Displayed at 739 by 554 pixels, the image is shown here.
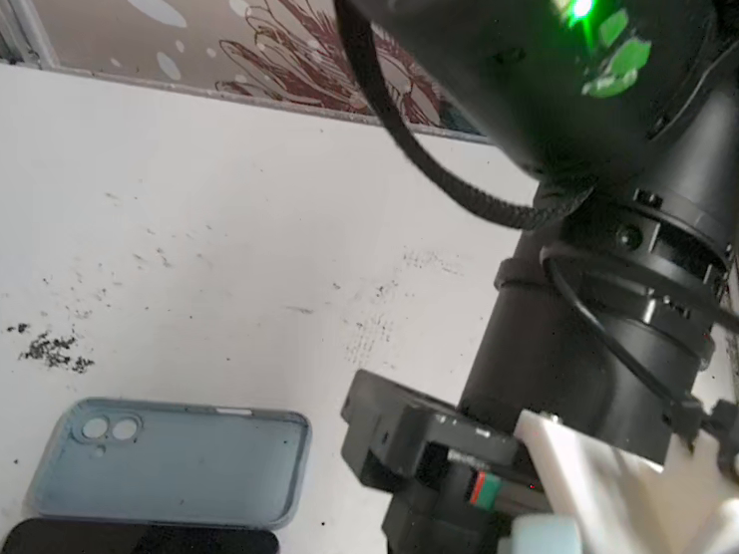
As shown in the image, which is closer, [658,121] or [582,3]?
[582,3]

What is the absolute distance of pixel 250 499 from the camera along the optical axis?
17.44 inches

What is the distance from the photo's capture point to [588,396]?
149 millimetres

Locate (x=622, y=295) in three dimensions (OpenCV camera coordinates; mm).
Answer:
(60, 4, 151)

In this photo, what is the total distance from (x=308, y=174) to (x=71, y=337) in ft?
0.72

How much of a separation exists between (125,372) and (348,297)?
157 mm

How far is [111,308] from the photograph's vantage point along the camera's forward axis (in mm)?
551

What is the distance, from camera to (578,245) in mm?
158

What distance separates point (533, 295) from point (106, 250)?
0.49 m

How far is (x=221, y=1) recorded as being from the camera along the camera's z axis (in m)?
0.71

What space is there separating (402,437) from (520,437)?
0.03 m

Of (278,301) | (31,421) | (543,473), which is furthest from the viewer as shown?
(278,301)

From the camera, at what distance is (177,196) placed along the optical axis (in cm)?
62.3

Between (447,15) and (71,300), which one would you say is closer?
(447,15)

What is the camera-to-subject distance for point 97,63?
31.87 inches

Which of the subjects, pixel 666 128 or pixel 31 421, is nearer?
pixel 666 128

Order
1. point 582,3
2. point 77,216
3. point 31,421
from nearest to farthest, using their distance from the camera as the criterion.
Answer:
point 582,3, point 31,421, point 77,216

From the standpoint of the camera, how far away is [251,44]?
734mm

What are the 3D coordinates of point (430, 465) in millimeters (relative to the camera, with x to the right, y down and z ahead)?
(13, 37, 140)

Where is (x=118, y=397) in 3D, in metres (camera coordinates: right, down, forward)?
(-0.159, 0.077, 0.501)

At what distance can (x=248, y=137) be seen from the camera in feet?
2.21

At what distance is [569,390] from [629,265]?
31mm

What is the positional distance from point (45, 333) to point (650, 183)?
483 mm
